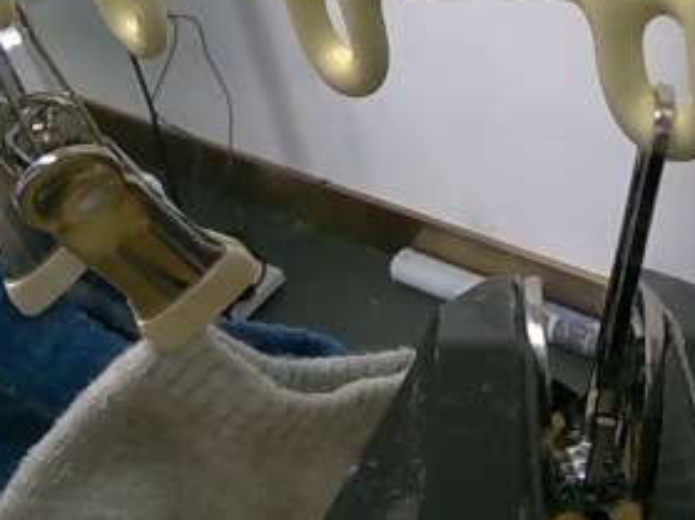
Please tell me the depth of the spot at 242,488 as seen from the camera. [inches]
Answer:
around 7.5in
Please tell me the depth of the metal clip located at 619,441 as seen from the camera. [inches]
Answer:
around 3.6in
Please tell me the depth of the spot at 240,426 as seen from the camera. [inches]
Answer:
around 7.2in
Please tell me the depth of the spot at 454,496 as seen from the camera. [inches]
Answer:
around 2.6in
